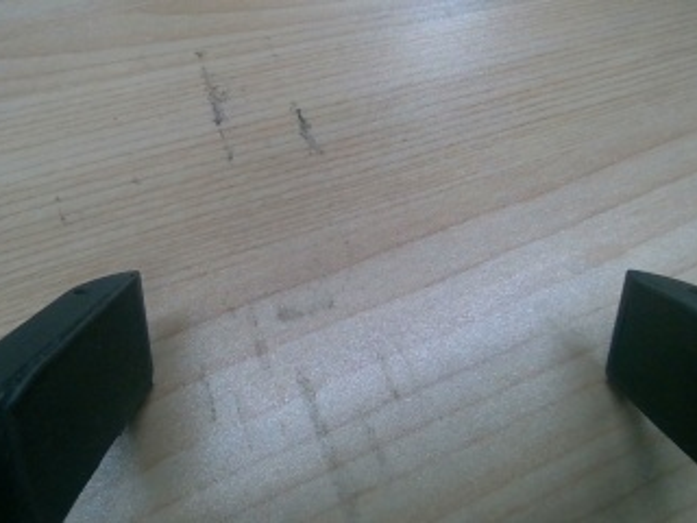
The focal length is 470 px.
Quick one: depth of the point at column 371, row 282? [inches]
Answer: The depth is 4.2 in.
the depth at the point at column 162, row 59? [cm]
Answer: Close to 13.5 cm.
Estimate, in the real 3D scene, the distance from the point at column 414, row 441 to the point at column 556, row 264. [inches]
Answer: ~2.0 in
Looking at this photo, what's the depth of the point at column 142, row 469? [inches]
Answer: The camera is 3.4 in from the point at column 142, row 469.
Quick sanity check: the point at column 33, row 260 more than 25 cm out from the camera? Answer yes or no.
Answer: No.
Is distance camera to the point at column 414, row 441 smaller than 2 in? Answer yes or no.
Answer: No.
